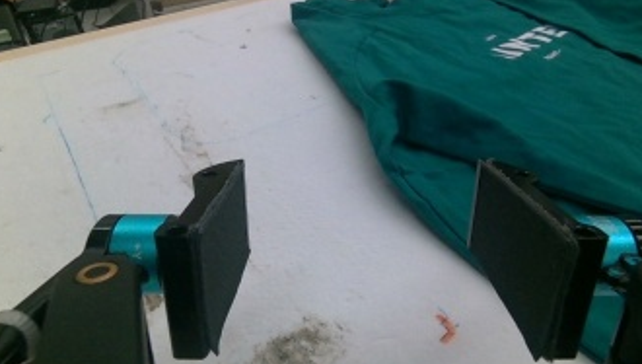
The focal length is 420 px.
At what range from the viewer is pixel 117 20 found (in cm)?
206.4

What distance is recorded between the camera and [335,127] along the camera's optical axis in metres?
0.253

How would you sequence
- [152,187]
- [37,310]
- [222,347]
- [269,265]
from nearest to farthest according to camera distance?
[37,310]
[222,347]
[269,265]
[152,187]

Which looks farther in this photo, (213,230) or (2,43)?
(2,43)

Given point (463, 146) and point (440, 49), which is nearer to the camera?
point (463, 146)

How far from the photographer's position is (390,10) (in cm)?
37.6

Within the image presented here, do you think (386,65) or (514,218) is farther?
(386,65)

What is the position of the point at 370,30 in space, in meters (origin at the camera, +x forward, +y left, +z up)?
(0.341, -0.040, 0.122)

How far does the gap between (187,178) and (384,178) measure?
0.334 feet

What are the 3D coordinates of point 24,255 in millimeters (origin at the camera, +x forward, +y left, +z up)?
(183, 130, -32)

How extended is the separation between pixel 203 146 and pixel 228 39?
15.1 centimetres

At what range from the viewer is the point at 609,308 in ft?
0.494

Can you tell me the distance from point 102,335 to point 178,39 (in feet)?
1.134

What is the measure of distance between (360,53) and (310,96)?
5.7 centimetres

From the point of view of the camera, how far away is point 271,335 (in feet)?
0.499

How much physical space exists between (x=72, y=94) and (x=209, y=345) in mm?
278

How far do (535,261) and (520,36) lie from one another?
0.316 meters

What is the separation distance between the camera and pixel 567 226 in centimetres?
7.4

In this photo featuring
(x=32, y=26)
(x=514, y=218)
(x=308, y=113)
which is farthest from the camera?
(x=32, y=26)

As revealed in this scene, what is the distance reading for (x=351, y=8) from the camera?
0.381 metres

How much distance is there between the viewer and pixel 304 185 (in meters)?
0.213

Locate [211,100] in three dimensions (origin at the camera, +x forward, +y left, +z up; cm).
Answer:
(28.0, 7.3, 5.4)

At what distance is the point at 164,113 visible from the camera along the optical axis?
0.269m
